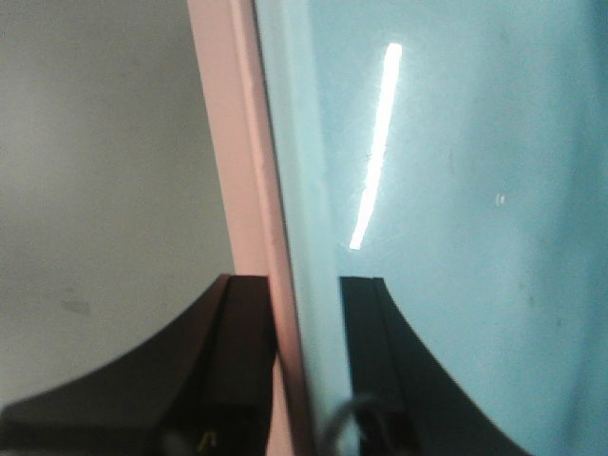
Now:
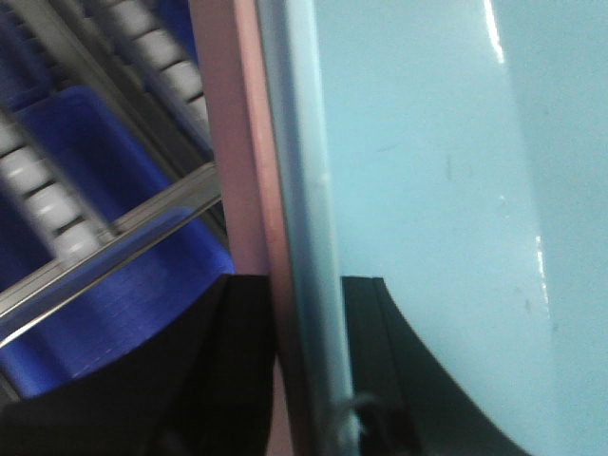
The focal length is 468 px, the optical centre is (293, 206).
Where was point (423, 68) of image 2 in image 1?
[427, 64]
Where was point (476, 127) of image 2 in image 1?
[481, 124]
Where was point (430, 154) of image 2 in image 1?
[434, 150]
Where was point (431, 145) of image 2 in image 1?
[435, 142]
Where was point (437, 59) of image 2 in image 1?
[442, 54]
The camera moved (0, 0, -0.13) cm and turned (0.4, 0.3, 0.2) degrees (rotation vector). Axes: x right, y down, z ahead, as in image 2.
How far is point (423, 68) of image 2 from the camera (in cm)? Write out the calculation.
Same point in image 1: (427, 64)
Lens distortion: small
With the camera's turn undone = (427, 64) rotated by (-0.4, -0.3, -0.2) degrees = (424, 67)
Parallax in x = 424 - 423 = 1 px, too small to triangulate
Estimated depth ≈ 19.8 cm
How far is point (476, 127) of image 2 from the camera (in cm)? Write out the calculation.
Same point in image 1: (481, 124)
Lens distortion: small
With the camera's turn undone = (481, 124) rotated by (-0.4, -0.3, -0.2) degrees = (478, 127)
Parallax in x = 478 - 476 = 2 px, too small to triangulate
Estimated depth ≈ 20.9 cm
